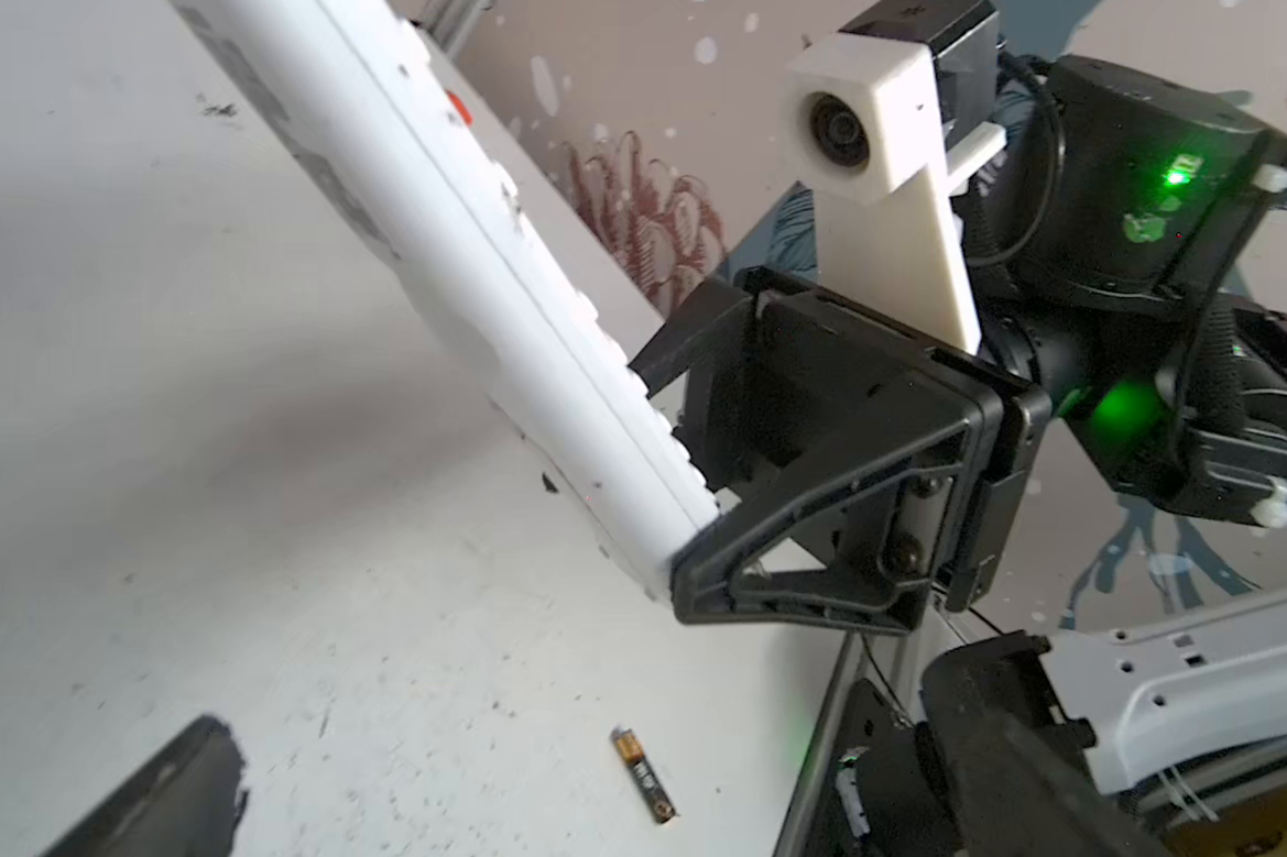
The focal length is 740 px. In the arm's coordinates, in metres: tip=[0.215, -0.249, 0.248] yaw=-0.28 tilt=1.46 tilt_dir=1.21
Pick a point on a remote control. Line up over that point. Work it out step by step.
Remote control: at (345, 136)
Going straight down, the gripper lands: below the image
Offset right in the image: about -0.060 m
Offset up in the image: about 0.038 m
Image right, in the arm's axes = (cos(yaw), sin(yaw)) = (cos(-0.28), sin(-0.28)) = (0.961, -0.276)
Image up, in the arm's axes = (-sin(yaw), cos(yaw)) = (0.276, 0.961)
Move = offset right * image right + offset up * image up = -0.060 * (0.961, -0.276) + 0.038 * (0.276, 0.961) = (-0.047, 0.053) m
New position = tip + move = (0.215, -0.249) + (-0.047, 0.053) = (0.168, -0.196) m
Distance to move = sqrt((-0.047)^2 + 0.053^2) = 0.071 m
Lined up before moving (within 0.02 m)? 0.071 >= 0.02, so no
